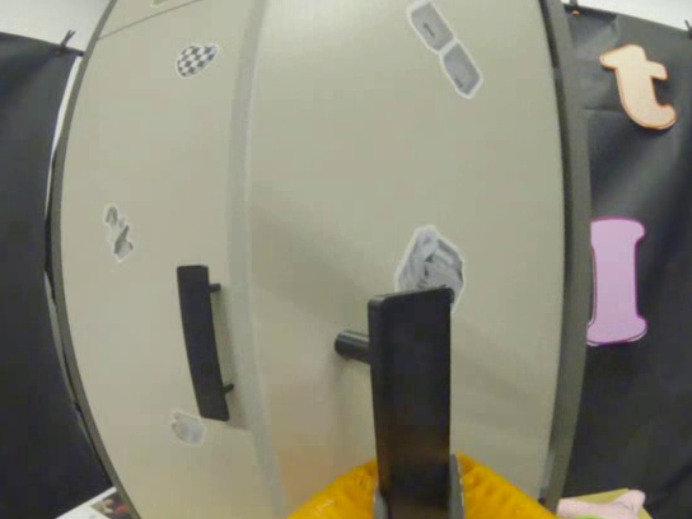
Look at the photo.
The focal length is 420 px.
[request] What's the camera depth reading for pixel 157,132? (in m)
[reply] 0.356
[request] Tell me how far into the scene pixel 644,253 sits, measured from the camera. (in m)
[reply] 0.740
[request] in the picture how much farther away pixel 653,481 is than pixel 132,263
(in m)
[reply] 0.373
